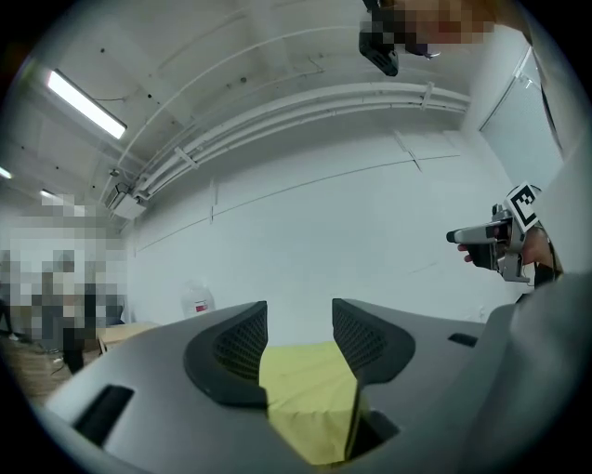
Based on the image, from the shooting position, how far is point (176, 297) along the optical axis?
147.9cm

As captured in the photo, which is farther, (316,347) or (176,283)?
(176,283)

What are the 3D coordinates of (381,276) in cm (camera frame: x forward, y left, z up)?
(102.7, -70.2, -32.8)

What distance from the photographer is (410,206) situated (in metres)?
1.08

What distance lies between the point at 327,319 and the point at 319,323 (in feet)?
0.27

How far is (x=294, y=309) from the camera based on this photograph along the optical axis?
3.722ft

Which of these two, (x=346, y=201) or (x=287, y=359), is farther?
(x=346, y=201)

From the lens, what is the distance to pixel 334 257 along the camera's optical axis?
3.804 feet

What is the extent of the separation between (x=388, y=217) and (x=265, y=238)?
3.844 ft

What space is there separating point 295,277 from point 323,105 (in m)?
1.68

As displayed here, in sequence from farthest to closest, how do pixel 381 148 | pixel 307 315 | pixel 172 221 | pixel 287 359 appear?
pixel 172 221 > pixel 381 148 > pixel 307 315 > pixel 287 359

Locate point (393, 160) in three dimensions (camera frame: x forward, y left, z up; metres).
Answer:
(1.216, -1.054, 0.829)

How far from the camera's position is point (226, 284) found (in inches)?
52.65

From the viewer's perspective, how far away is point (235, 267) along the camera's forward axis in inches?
53.44

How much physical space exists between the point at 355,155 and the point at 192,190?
7.629 feet

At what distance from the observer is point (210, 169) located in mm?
1845

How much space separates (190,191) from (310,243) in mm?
2058

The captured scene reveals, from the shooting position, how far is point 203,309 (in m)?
1.18

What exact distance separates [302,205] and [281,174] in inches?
19.36

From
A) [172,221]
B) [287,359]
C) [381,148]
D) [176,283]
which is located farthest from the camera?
[172,221]

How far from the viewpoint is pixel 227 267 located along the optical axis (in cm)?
138.1

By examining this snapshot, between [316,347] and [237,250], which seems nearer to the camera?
[316,347]

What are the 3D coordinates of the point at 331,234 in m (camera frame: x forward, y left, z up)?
(1.209, -0.311, 0.020)
